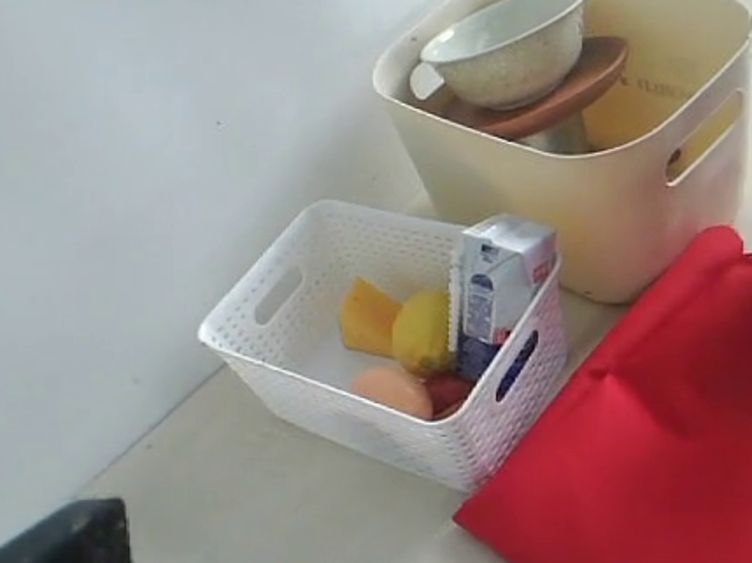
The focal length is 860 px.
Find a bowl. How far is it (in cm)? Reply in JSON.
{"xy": [514, 49], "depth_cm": 58.8}
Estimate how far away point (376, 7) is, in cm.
65.9
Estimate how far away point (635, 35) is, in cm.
65.0
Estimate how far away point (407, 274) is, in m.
0.646
